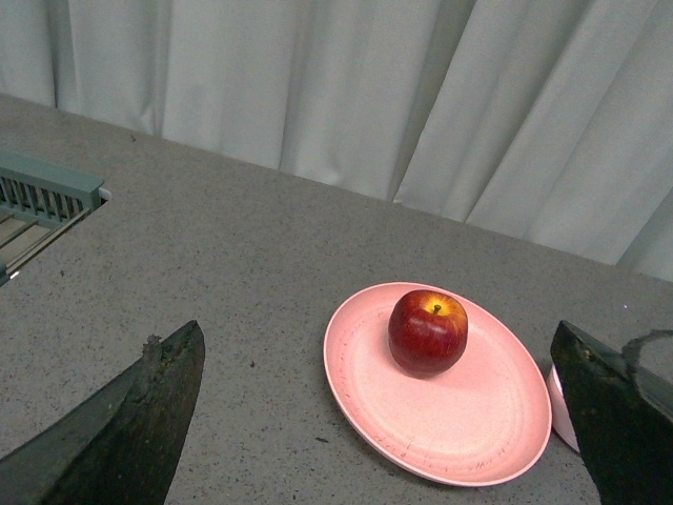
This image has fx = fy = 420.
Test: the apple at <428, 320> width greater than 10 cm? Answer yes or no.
no
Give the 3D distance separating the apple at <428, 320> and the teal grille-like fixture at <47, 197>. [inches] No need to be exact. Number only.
21
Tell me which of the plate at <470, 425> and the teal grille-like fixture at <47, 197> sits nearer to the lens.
plate
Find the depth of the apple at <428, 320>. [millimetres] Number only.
382
